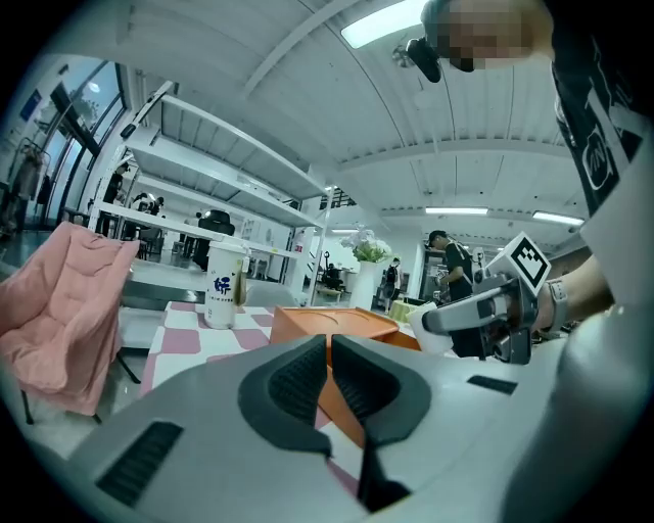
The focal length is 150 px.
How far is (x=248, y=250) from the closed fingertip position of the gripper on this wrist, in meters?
0.269

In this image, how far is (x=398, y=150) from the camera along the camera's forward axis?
1.875 meters

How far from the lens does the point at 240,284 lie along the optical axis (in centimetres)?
28.5

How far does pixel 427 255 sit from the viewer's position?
5.525m

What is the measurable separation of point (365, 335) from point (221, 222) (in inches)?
89.65

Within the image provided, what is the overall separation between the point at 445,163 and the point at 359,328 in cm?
289.0

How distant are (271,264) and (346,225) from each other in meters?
2.642

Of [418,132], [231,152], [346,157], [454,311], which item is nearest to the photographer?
[454,311]

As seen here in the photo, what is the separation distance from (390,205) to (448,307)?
4.166 m

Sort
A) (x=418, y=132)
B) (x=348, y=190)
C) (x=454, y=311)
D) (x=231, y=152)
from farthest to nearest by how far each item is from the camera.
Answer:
1. (x=348, y=190)
2. (x=418, y=132)
3. (x=231, y=152)
4. (x=454, y=311)

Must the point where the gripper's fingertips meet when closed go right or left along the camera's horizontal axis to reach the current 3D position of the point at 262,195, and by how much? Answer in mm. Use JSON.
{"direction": "left", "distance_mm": 556}

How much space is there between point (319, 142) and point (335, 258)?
3.852 metres

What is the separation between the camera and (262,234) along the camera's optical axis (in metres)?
4.684

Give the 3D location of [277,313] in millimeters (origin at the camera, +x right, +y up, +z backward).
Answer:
(-95, -102, -281)

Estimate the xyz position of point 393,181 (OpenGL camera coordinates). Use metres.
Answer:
(1.329, 1.569, -2.736)

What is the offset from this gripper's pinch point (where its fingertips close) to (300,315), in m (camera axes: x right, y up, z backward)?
(-0.060, -0.056, -0.184)

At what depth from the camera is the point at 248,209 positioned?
1.640 meters

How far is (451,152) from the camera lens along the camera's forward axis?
1.435 m

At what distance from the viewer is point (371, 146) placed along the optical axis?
2007 millimetres

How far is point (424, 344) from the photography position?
6.25 inches

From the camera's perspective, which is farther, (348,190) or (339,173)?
(348,190)

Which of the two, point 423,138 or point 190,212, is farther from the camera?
point 190,212

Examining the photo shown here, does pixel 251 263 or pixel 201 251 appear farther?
pixel 251 263

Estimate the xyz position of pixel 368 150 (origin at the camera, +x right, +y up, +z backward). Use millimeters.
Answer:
(658, 1747, -2116)

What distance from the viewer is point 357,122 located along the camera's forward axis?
1.622m

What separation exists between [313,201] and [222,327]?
2142 mm

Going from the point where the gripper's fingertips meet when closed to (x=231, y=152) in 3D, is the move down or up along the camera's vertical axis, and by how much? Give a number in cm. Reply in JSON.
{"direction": "up", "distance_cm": 111.1}
